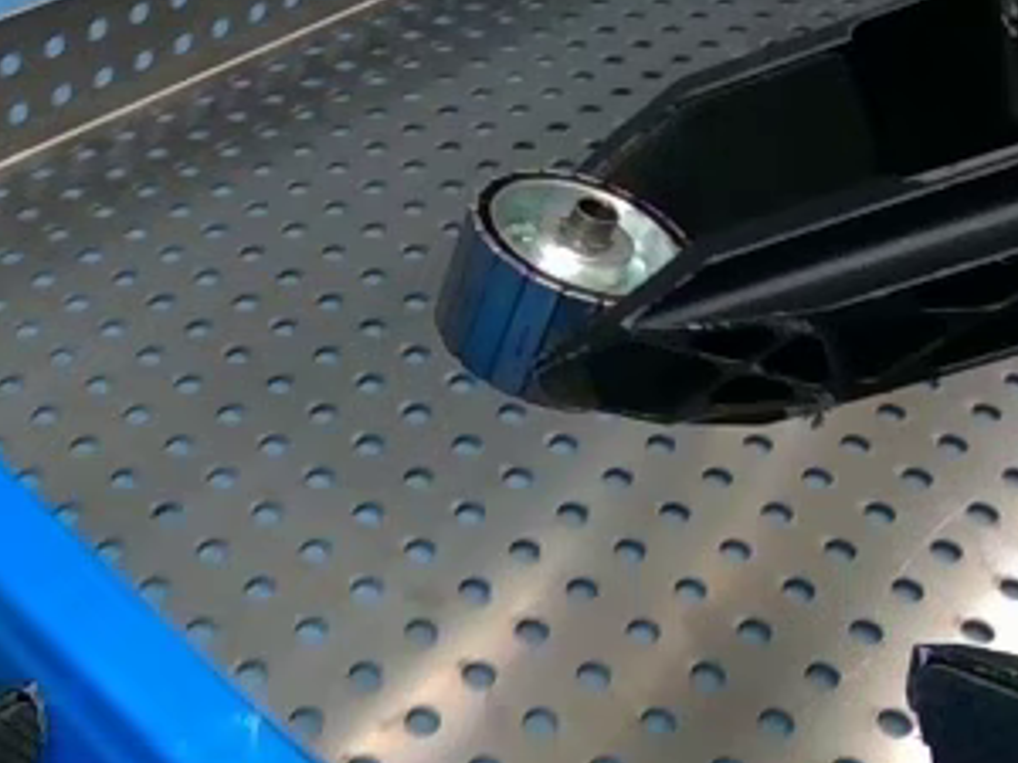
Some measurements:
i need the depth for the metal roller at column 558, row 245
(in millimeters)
176 mm
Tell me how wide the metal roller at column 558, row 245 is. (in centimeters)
3.2 cm
